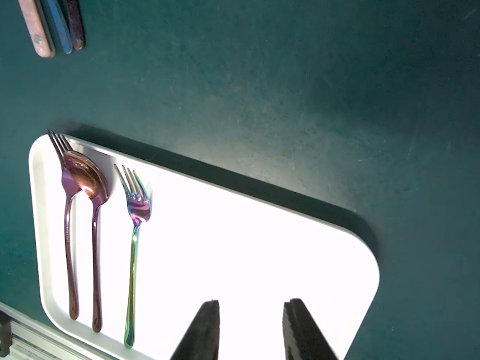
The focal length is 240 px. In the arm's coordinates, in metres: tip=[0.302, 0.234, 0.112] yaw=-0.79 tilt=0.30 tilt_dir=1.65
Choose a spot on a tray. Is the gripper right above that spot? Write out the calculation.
Tray: at (236, 250)
Spot straight below the gripper: (283, 219)
Offset right in the picture ~ -0.039 m
Offset up in the picture ~ -0.032 m
Picture right, in the arm's axes = (cos(yaw), sin(yaw)) = (cos(-0.79), sin(-0.79)) = (0.704, -0.710)
Picture up, in the arm's axes = (-sin(yaw), cos(yaw)) = (0.710, 0.704)
Move = offset right * picture right + offset up * picture up = -0.039 * (0.704, -0.710) + (-0.032) * (0.710, 0.704) = (-0.050, 0.005) m
Target = tip + move = (0.302, 0.234) + (-0.050, 0.005) = (0.252, 0.239) m
Distance to move = sqrt((-0.050)**2 + 0.005**2) = 0.050 m
Lined up (within 0.02 m)? 0.050 >= 0.02, so no
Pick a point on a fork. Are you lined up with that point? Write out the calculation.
Fork: at (136, 194)
Spot straight below the gripper: (283, 219)
Offset right in the picture ~ -0.126 m
Offset up in the picture ~ 0.009 m
Picture right, in the arm's axes = (cos(yaw), sin(yaw)) = (cos(-0.79), sin(-0.79)) = (0.704, -0.710)
Picture up, in the arm's axes = (-sin(yaw), cos(yaw)) = (0.710, 0.704)
Move = offset right * picture right + offset up * picture up = -0.126 * (0.704, -0.710) + 0.009 * (0.710, 0.704) = (-0.082, 0.096) m
Target = tip + move = (0.302, 0.234) + (-0.082, 0.096) = (0.220, 0.330) m
Distance to move = sqrt((-0.082)**2 + 0.096**2) = 0.126 m
Lined up (within 0.02 m)? 0.126 >= 0.02, so no
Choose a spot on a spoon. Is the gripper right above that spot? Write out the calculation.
Spoon: at (86, 173)
Spot straight below the gripper: (283, 219)
Offset right in the picture ~ -0.165 m
Offset up in the picture ~ 0.027 m
Picture right, in the arm's axes = (cos(yaw), sin(yaw)) = (cos(-0.79), sin(-0.79)) = (0.704, -0.710)
Picture up, in the arm's axes = (-sin(yaw), cos(yaw)) = (0.710, 0.704)
Move = offset right * picture right + offset up * picture up = -0.165 * (0.704, -0.710) + 0.027 * (0.710, 0.704) = (-0.097, 0.136) m
Target = tip + move = (0.302, 0.234) + (-0.097, 0.136) = (0.205, 0.370) m
Distance to move = sqrt((-0.097)**2 + 0.136**2) = 0.167 m
Lined up (within 0.02 m)? 0.167 >= 0.02, so no
